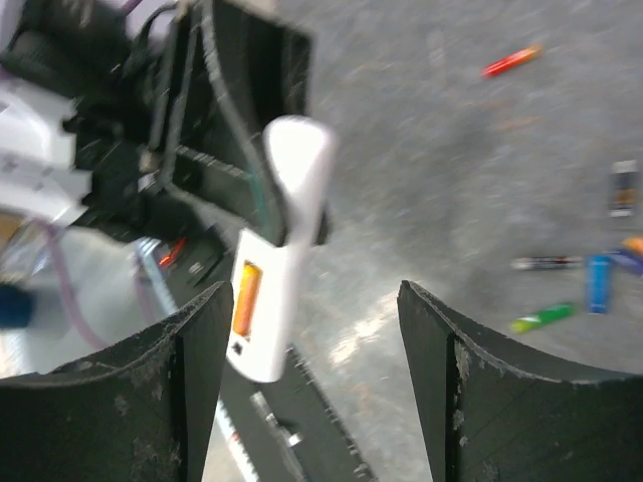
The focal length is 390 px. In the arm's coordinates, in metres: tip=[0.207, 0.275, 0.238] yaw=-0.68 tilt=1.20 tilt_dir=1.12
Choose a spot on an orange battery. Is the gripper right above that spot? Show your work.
Orange battery: at (527, 54)
Spot straight below the gripper: (449, 317)
Offset right in the picture ≈ 0.091 m
Offset up in the picture ≈ 0.220 m
Picture right, in the arm's axes = (cos(yaw), sin(yaw)) = (cos(-0.68), sin(-0.68)) = (0.778, -0.629)
Picture up, in the arm's axes = (-sin(yaw), cos(yaw)) = (0.629, 0.778)
Move = offset right × picture right + offset up × picture up = 0.091 × (0.778, -0.629) + 0.220 × (0.629, 0.778) = (0.209, 0.114) m
New position = tip + move = (0.207, 0.275) + (0.209, 0.114) = (0.416, 0.389) m
Distance to move = √(0.209² + 0.114²) = 0.238 m
Lined up (within 0.02 m)? 0.238 ≥ 0.02, so no
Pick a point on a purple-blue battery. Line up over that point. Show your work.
Purple-blue battery: at (599, 263)
Spot straight below the gripper: (449, 317)
Offset right in the picture ≈ 0.112 m
Offset up in the picture ≈ 0.033 m
Picture right, in the arm's axes = (cos(yaw), sin(yaw)) = (cos(-0.68), sin(-0.68)) = (0.778, -0.629)
Picture up, in the arm's axes = (-sin(yaw), cos(yaw)) = (0.629, 0.778)
Move = offset right × picture right + offset up × picture up = 0.112 × (0.778, -0.629) + 0.033 × (0.629, 0.778) = (0.108, -0.045) m
New position = tip + move = (0.207, 0.275) + (0.108, -0.045) = (0.315, 0.230) m
Distance to move = √(0.108² + (-0.045)²) = 0.117 m
Lined up already (within 0.02 m)? 0.117 ≥ 0.02, so no
